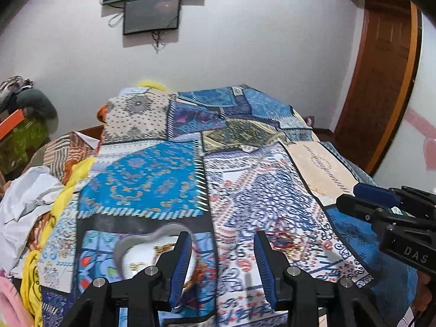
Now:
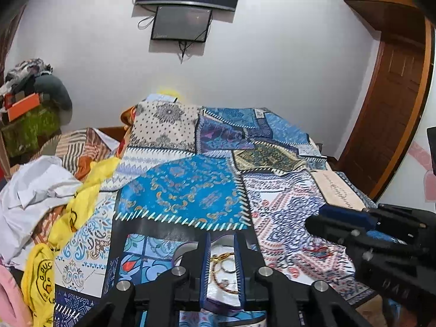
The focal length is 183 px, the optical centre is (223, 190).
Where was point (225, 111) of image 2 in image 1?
[201, 93]
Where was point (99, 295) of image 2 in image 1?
[69, 290]
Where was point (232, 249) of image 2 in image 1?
[176, 238]
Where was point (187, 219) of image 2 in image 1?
[139, 210]
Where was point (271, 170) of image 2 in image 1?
[240, 147]
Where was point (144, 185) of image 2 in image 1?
[101, 181]
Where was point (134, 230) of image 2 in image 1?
[91, 226]
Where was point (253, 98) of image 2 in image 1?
[236, 77]
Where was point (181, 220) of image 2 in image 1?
[133, 211]
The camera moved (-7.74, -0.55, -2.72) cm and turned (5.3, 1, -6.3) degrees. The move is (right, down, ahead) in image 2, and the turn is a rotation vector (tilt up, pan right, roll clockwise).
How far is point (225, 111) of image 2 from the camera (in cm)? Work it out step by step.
In image 1: (201, 93)
Lens distortion: too large to triangulate
Depth ≈ 81.4 cm
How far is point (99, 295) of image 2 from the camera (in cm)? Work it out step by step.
In image 1: (69, 290)
Lens distortion: too large to triangulate
Depth ≈ 17.2 cm
